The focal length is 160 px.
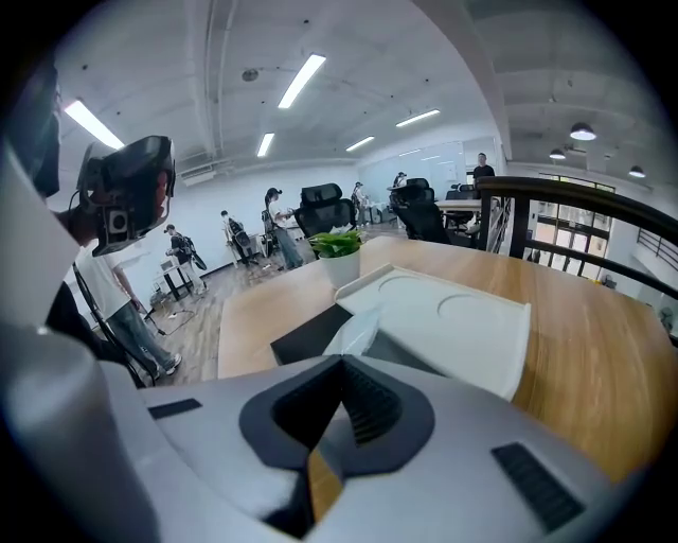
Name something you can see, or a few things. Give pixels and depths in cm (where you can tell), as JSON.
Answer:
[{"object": "bandage box", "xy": [356, 331]}, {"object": "open box", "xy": [309, 335], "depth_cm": 21.9}]

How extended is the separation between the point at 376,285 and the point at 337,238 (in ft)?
0.507

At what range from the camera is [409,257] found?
54.0cm

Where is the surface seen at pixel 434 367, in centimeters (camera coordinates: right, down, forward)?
(8.8, 8.6, 12.5)

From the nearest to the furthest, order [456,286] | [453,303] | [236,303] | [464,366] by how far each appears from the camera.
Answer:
[464,366]
[453,303]
[456,286]
[236,303]

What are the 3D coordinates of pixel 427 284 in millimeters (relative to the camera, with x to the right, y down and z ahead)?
(139, 14, 239)

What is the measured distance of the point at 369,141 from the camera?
4.694m

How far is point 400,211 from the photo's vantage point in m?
1.249

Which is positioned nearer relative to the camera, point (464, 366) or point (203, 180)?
point (464, 366)

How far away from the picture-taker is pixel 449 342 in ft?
0.467

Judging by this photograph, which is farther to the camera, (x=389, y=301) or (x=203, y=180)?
(x=203, y=180)

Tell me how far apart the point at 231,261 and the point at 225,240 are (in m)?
0.662

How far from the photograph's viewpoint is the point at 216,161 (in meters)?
3.114

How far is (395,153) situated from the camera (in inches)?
174.38

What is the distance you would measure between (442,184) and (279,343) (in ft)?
18.147

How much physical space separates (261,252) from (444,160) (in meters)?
6.139

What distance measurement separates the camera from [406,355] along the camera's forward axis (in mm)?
152

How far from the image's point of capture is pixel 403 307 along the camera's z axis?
0.681 feet
